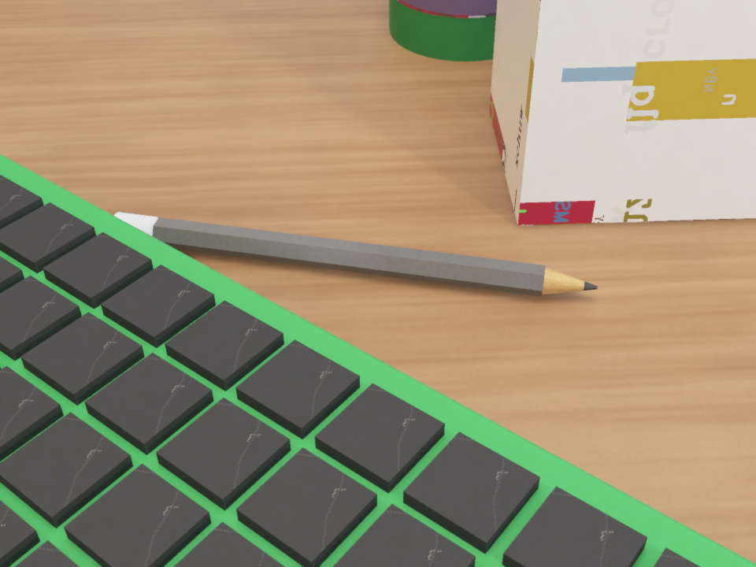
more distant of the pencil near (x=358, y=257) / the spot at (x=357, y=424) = pencil near (x=358, y=257)
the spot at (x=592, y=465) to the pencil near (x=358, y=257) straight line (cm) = 7.3
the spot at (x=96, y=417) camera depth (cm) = 16.7
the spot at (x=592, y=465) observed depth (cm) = 17.6
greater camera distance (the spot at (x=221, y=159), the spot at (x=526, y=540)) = spot at (x=221, y=159)
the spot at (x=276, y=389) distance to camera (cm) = 16.9
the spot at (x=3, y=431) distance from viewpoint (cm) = 16.2
